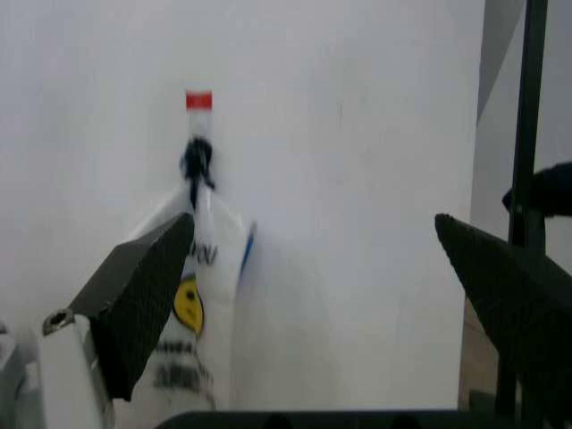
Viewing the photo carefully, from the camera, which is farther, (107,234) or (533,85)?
(533,85)

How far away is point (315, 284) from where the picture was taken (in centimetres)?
55.1

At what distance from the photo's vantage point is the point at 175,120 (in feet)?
1.80

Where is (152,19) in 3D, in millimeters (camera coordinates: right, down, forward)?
(-248, -281, 542)

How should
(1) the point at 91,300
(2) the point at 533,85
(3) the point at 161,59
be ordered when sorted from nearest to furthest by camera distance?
(1) the point at 91,300, (3) the point at 161,59, (2) the point at 533,85

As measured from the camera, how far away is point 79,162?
0.56 metres

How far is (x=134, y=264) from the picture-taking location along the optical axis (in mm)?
85

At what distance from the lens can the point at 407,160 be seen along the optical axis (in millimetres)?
538

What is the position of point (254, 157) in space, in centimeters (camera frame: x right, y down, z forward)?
(-5.6, -8.5, 54.7)

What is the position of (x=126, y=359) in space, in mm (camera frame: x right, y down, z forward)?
(-43, 29, 78)

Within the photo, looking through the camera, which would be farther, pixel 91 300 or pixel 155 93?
pixel 155 93

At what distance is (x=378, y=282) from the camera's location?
0.55 m

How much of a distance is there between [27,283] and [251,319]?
45.3 centimetres

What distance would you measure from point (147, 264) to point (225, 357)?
388 millimetres

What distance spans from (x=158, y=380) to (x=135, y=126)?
372 mm

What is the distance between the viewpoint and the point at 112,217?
1.842ft

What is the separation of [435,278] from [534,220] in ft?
1.60

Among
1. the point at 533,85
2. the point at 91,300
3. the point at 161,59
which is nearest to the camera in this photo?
the point at 91,300

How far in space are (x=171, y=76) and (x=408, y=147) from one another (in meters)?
0.46

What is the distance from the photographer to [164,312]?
0.10 meters

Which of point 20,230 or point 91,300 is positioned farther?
point 20,230

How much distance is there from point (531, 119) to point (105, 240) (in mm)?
1203

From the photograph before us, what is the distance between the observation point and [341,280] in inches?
21.63
